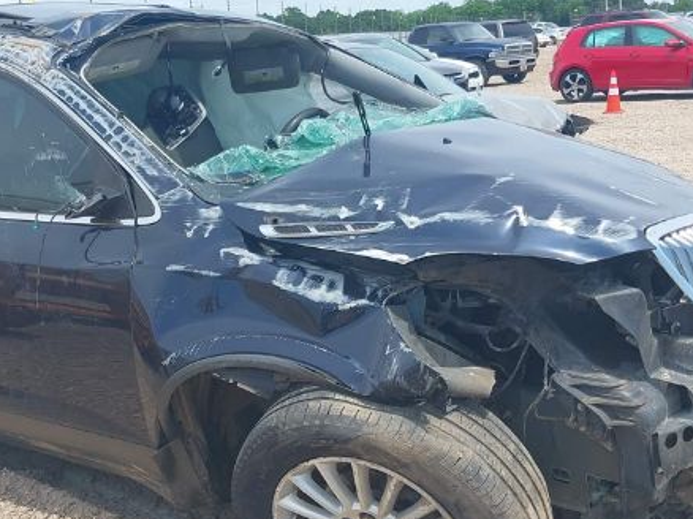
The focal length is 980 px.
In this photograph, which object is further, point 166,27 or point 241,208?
point 166,27

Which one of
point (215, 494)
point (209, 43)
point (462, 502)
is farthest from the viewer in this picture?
point (209, 43)

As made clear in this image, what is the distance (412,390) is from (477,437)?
228 mm

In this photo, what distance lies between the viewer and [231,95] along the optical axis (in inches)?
156

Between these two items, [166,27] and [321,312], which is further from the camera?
[166,27]

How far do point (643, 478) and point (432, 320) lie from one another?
77cm

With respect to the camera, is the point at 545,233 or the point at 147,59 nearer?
the point at 545,233

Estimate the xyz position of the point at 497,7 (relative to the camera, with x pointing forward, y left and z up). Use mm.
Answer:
(72447, -10727, 18084)

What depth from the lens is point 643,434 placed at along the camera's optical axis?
2.72 meters

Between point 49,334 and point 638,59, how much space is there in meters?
17.4

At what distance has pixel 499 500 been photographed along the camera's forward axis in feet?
8.98

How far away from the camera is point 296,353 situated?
9.55ft

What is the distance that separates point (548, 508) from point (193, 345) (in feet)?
3.86

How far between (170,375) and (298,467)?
1.74 ft

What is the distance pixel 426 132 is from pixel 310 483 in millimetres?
1399

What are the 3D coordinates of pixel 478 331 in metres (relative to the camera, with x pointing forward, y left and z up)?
(3.08, -0.41, -0.23)

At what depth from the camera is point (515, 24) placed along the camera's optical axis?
1306 inches

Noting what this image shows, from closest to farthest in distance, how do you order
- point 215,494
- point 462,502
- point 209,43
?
point 462,502
point 215,494
point 209,43

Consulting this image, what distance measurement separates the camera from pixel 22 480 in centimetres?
409

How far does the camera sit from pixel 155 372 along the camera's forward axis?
3153 mm

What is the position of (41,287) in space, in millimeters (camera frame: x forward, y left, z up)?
(3355, 1072, -96)

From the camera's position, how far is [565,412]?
2857mm

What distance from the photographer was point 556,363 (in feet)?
9.52
